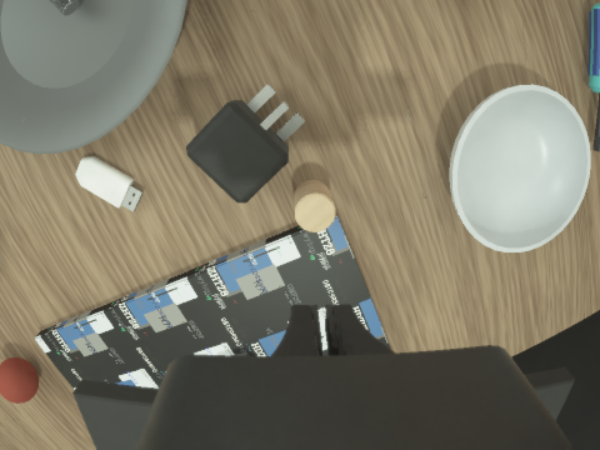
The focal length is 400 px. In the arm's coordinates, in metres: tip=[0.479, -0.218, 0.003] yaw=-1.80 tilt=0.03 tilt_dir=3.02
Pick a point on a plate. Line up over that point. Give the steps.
Plate: at (56, 65)
Where the gripper would land: (309, 224)
Offset right in the picture ≈ -0.148 m
Offset up in the picture ≈ 0.093 m
Picture right, in the arm's axes = (cos(yaw), sin(yaw)) = (cos(-1.80), sin(-1.80)) = (-0.227, -0.974)
Picture up, in the arm's axes = (-sin(yaw), cos(yaw)) = (0.974, -0.227)
Move = offset right × picture right + offset up × picture up = -0.148 × (-0.227, -0.974) + 0.093 × (0.974, -0.227) = (0.124, 0.123) m
Goal = tip + move = (0.479, -0.218) + (0.124, 0.123) = (0.603, -0.095) m
Distance to move = √(0.124² + 0.123²) = 0.175 m
Lined up before the move (within 0.02 m)? 0.175 ≥ 0.02, so no
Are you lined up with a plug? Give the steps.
Plug: at (108, 183)
Where the gripper would land: (309, 224)
Offset right in the picture ≈ -0.117 m
Offset up in the picture ≈ 0.019 m
Picture right, in the arm's axes = (cos(yaw), sin(yaw)) = (cos(-1.80), sin(-1.80)) = (-0.227, -0.974)
Picture up, in the arm's axes = (-sin(yaw), cos(yaw)) = (0.974, -0.227)
Move = offset right × picture right + offset up × picture up = -0.117 × (-0.227, -0.974) + 0.019 × (0.974, -0.227) = (0.045, 0.110) m
Goal = tip + move = (0.479, -0.218) + (0.045, 0.110) = (0.524, -0.108) m
Distance to move = √(0.045² + 0.110²) = 0.119 m
Lined up (within 0.02 m)? 0.119 ≥ 0.02, so no
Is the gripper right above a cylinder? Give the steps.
Cylinder: at (314, 206)
Where the gripper would land: (309, 224)
Offset right in the picture ≈ 0.003 m
Offset up in the picture ≈ 0.010 m
Picture right, in the arm's axes = (cos(yaw), sin(yaw)) = (cos(-1.80), sin(-1.80)) = (-0.227, -0.974)
Picture up, in the arm's axes = (-sin(yaw), cos(yaw)) = (0.974, -0.227)
Move = offset right × picture right + offset up × picture up = 0.003 × (-0.227, -0.974) + 0.010 × (0.974, -0.227) = (0.009, -0.005) m
Goal = tip + move = (0.479, -0.218) + (0.009, -0.005) = (0.488, -0.223) m
Distance to move = √(0.009² + (-0.005)²) = 0.010 m
Lined up (within 0.02 m)? 0.010 < 0.02, so yes
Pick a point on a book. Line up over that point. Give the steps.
Book: at (214, 310)
Where the gripper would land: (309, 224)
Offset right in the picture ≈ -0.058 m
Offset up in the picture ≈ -0.065 m
Picture right, in the arm's axes = (cos(yaw), sin(yaw)) = (cos(-1.80), sin(-1.80)) = (-0.227, -0.974)
Picture up, in the arm's axes = (-sin(yaw), cos(yaw)) = (0.974, -0.227)
Move = offset right × picture right + offset up × picture up = -0.058 × (-0.227, -0.974) + (-0.065) × (0.974, -0.227) = (-0.050, 0.071) m
Goal = tip + move = (0.479, -0.218) + (-0.050, 0.071) = (0.429, -0.147) m
Distance to move = √((-0.050)² + 0.071²) = 0.087 m
Lined up before the move (within 0.02 m)? 0.087 ≥ 0.02, so no
